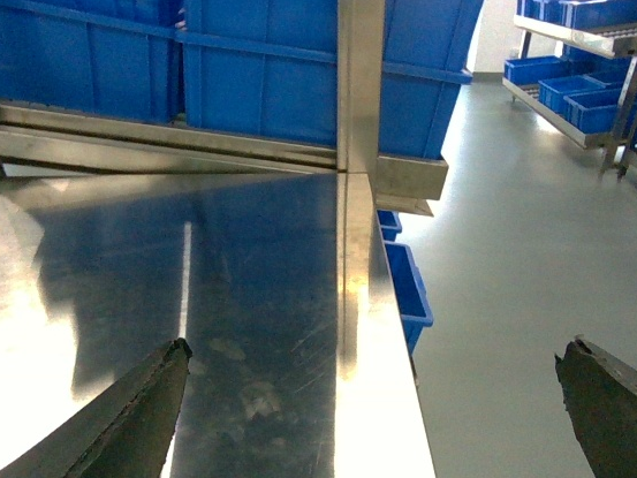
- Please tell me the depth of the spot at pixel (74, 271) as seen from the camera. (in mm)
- It's about 507 millimetres away.
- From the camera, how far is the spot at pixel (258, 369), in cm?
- About 37.8 centimetres.
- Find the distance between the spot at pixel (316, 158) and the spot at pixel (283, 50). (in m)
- Somewhere around 0.178 metres.
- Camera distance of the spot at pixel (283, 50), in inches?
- Its depth is about 28.8 inches.
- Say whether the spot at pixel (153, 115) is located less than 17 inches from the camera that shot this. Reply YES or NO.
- NO.
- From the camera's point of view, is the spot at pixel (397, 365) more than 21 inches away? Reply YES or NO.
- NO.
